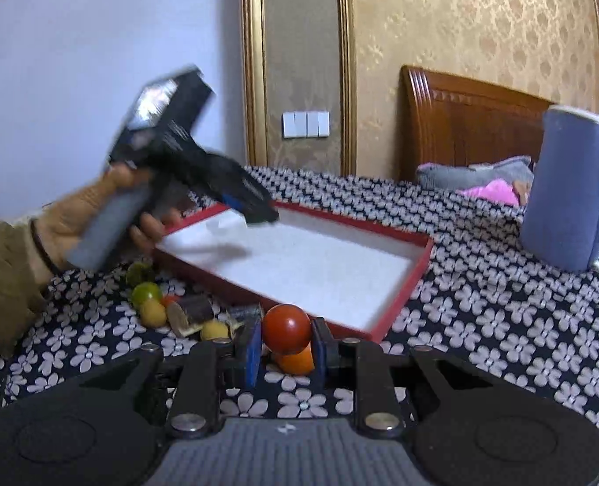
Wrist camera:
Operator: pixel <380, 7> or pixel <363, 233> nearer to camera
Robot: Pixel <363, 233>
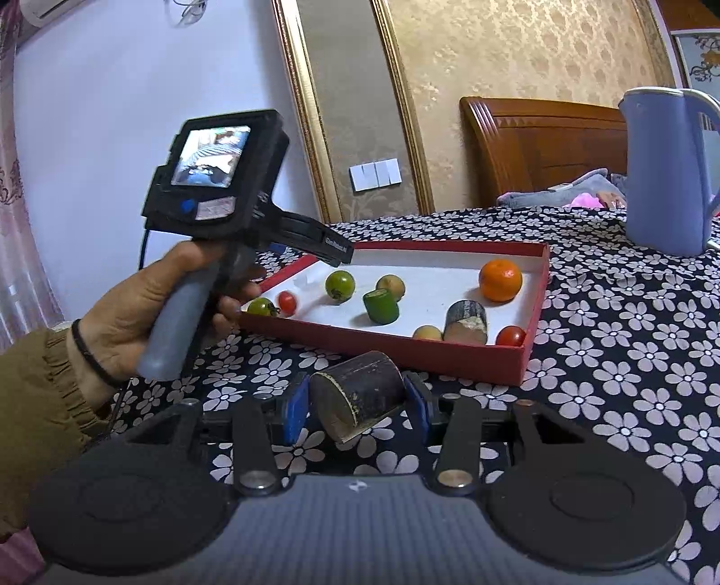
Operator: pixel <96, 236> or pixel <261, 233> nearer to camera
Robot: Pixel <261, 233>
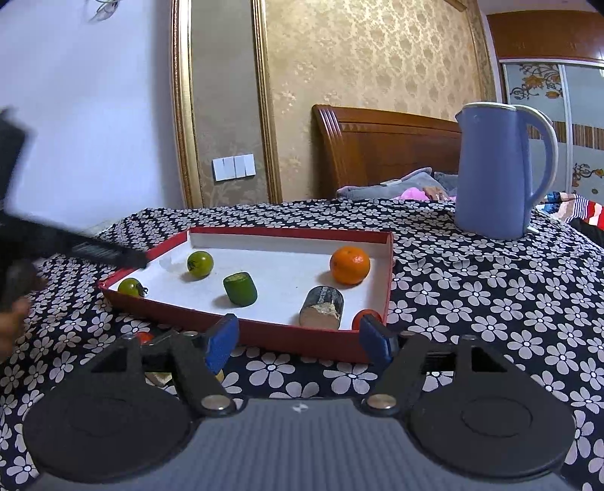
Operator: pixel <258, 28> or pixel <344, 203> nearer to camera
Robot: Pixel <344, 203>
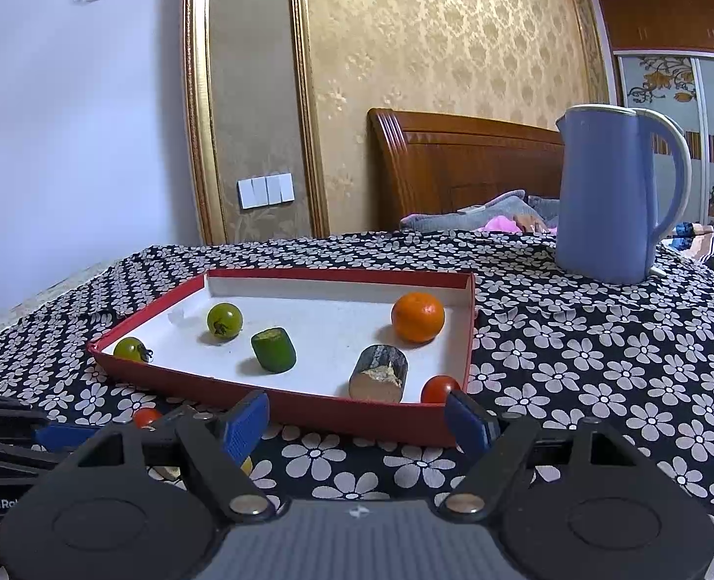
Operator: pixel <94, 291> or pixel <623, 105> nearer to camera
Robot: Pixel <94, 291>
